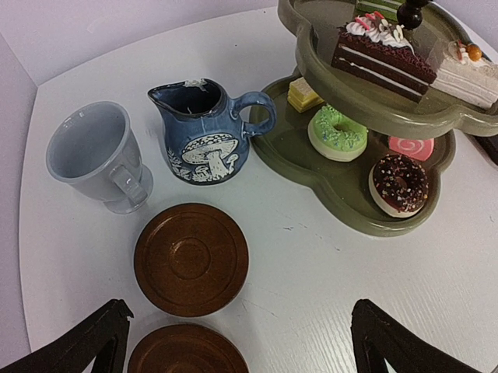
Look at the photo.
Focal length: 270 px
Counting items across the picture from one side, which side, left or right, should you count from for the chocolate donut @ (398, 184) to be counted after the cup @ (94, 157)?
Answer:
left
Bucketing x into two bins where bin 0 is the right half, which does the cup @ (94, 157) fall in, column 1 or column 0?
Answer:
column 1
